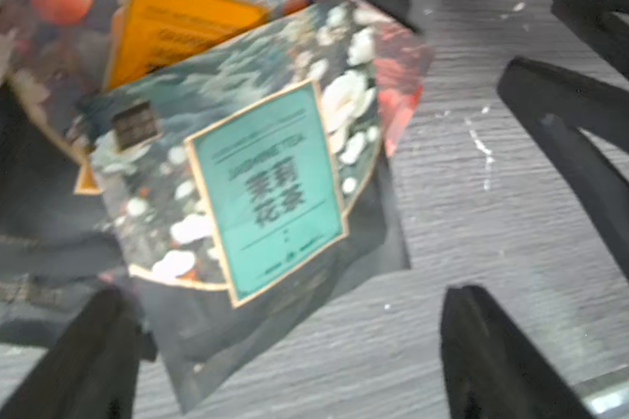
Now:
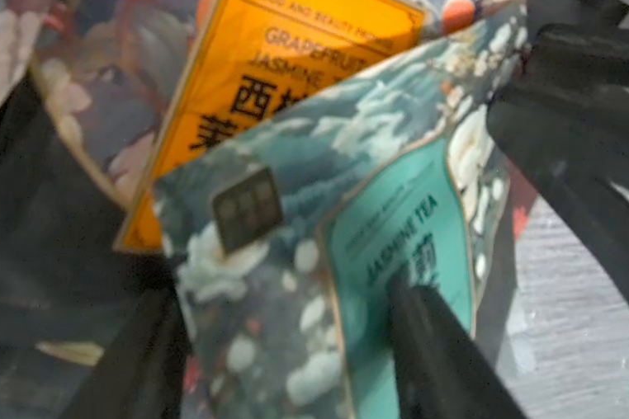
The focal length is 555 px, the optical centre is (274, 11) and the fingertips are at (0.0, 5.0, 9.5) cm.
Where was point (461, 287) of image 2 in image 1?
[327, 197]
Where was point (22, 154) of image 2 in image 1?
[8, 132]
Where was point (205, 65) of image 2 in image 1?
[122, 60]
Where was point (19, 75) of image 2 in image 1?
out of view
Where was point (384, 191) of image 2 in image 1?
[252, 125]
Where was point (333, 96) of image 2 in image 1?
[197, 61]
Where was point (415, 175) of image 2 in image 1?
[283, 118]
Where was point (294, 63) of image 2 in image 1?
[180, 51]
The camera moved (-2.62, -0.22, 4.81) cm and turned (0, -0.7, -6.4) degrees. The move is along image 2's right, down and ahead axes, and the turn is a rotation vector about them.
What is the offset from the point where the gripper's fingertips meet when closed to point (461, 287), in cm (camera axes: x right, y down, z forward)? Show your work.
Match in image 1: (327, 197)
Lens distortion: small
Corrected for the turn = (327, 197) rotated by (0, 0.7, 6.4) degrees = (313, 202)
Disparity in x = 313 - 461 = -148 px
Pixels from centre = 313 - 274 = 39 px
Depth = (focal length * move right - pixels from centre * move ahead) / disparity = (555 * (-2.62) - 39 * 4.81) / (-148) = (-1454.1 - 187.59) / (-148) = -1641.69 / (-148) = 11.1 cm
Right of the camera ≈ 3.7 cm
Down from the camera ≈ 5.2 cm
Offset = (right, down, depth) - fingertips = (3.7, 5.2, 11.1) - (0.0, 5.0, 9.5) = (3.7, 0.2, 1.6) cm
Between the fingers? maybe
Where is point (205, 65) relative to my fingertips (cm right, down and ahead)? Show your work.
Match in image 1: (122, 60)
Lens distortion: small
Corrected for the turn = (122, 60) rotated by (0, 0.7, 6.4) degrees = (125, 43)
Disparity in x = 125 - 205 = -80 px
Pixels from centre = 125 - 274 = -149 px
Depth = (focal length * move right - pixels from centre * move ahead) / disparity = (555 * (-2.62) - (-149) * 4.81) / (-80) = (-1454.1 - (-716.69)) / (-80) = -737.41 / (-80) = 9.2 cm
Right of the camera = (x - centre x) * depth / focal length = (205 - 274) * 9.2 / 555 = -1.1 cm
Down from the camera = (y - centre y) * depth / focal length = (65 - 11) * 9.2 / 555 = 0.9 cm
Offset = (right, down, depth) - fingertips = (-1.1, 0.9, 9.2) - (0.0, 5.0, 9.5) = (-1.1, -4.1, -0.3) cm
Between the fingers? no
